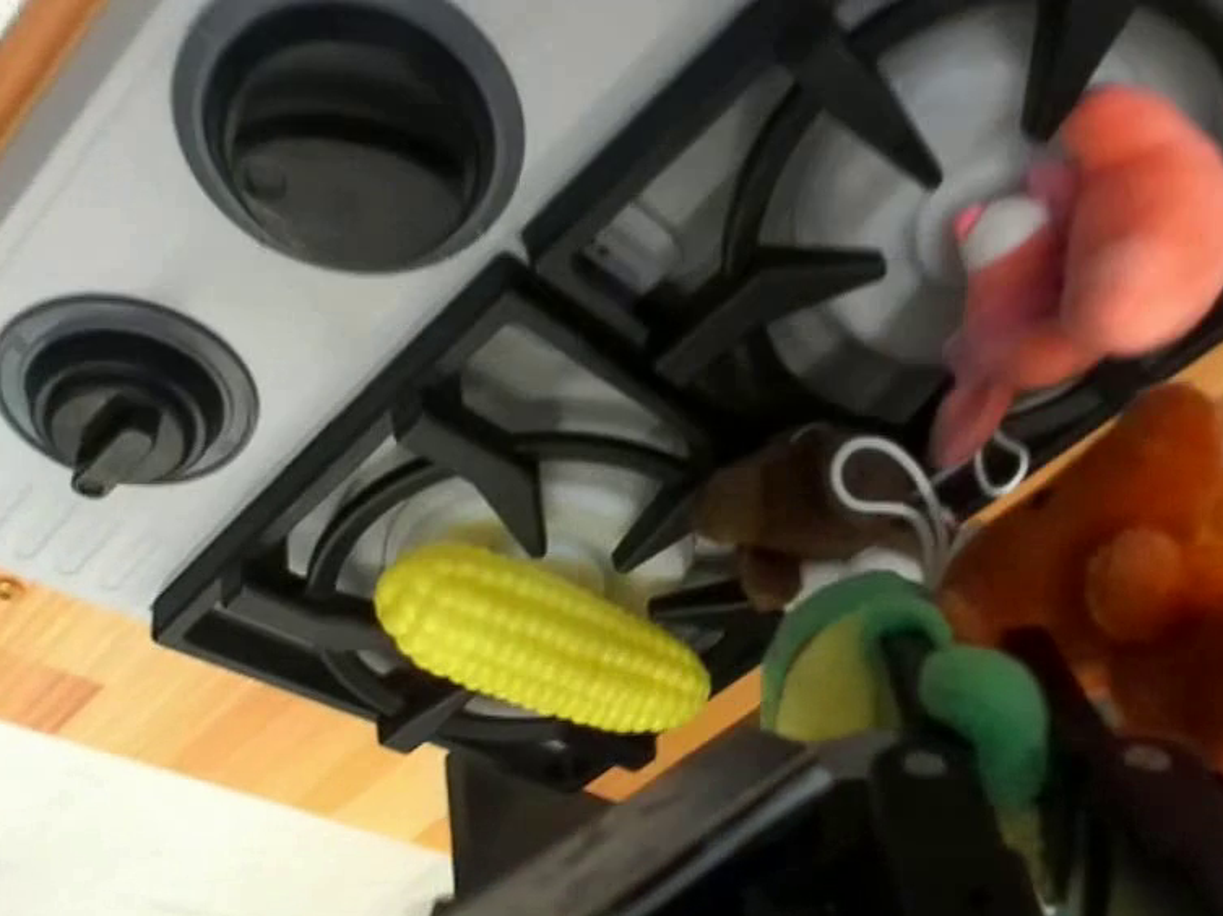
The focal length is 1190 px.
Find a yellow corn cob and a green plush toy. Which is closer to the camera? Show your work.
Yellow corn cob: pixel (544, 639), depth ~ 28.5 cm
Green plush toy: pixel (986, 700), depth ~ 14.0 cm
Compare the depths: 14.0 < 28.5
Closer: green plush toy
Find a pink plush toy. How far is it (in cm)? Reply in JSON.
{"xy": [1152, 229], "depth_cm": 20.6}
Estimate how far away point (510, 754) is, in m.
0.365
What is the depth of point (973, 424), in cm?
24.3
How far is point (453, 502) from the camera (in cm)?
27.4
